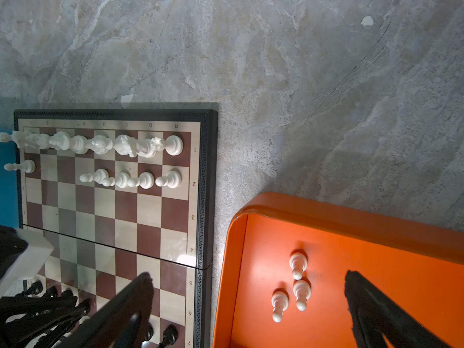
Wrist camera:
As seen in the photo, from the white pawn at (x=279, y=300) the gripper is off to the left.
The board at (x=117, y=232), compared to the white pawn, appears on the left side in the image.
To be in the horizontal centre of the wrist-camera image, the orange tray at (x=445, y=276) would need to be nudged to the left.
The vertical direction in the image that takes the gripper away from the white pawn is up.
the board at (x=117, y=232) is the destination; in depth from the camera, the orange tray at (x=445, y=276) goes farther
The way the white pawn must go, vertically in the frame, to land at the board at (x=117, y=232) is up.
